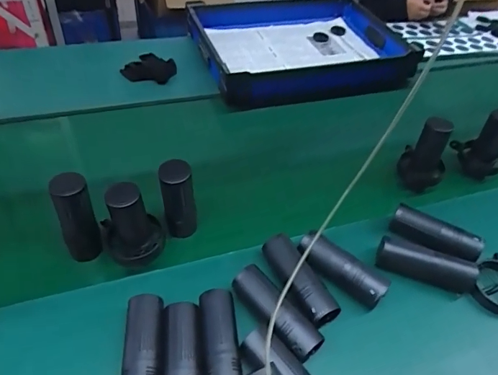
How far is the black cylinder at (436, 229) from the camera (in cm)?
77.0
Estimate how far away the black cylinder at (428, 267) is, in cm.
72.7
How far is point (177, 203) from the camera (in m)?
0.68
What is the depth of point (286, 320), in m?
0.60
